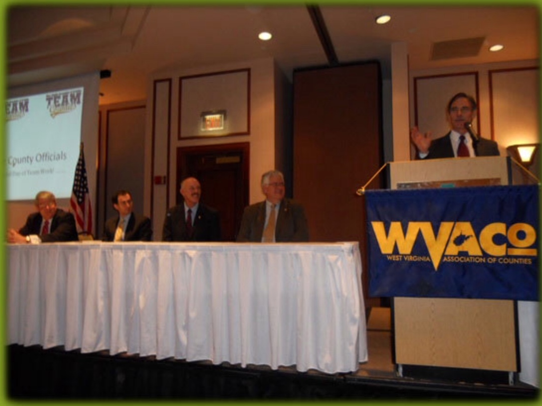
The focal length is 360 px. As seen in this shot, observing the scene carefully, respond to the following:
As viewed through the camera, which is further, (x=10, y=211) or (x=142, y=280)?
(x=10, y=211)

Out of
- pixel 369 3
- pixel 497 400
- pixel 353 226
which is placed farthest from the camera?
pixel 353 226

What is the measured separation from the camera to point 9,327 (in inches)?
96.6

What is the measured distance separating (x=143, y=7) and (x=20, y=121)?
2.87 metres

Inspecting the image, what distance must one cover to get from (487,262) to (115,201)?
121 inches

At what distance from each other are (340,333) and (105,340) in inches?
56.1

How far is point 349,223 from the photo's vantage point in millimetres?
4755

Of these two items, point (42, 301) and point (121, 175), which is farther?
point (121, 175)

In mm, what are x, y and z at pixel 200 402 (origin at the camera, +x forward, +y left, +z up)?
(1915, 377, -1067)

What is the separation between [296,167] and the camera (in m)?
4.92

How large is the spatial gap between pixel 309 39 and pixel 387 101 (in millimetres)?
1608

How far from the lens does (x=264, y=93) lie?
488 cm

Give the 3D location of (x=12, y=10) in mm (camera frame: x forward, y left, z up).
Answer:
(4513, 3249, 2418)

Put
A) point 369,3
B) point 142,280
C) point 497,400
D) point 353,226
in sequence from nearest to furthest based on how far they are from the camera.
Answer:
point 497,400
point 142,280
point 369,3
point 353,226

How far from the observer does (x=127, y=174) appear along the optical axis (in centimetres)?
643

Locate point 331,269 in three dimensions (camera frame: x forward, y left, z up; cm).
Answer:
(184, -31, -34)

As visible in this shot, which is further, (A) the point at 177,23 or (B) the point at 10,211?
(B) the point at 10,211

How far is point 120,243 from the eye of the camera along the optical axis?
2204 mm

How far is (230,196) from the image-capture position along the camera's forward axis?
509cm

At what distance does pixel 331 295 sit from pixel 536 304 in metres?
0.99

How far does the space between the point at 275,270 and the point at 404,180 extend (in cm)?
84

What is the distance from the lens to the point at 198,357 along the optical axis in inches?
79.3

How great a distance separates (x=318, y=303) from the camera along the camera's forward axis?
6.09ft
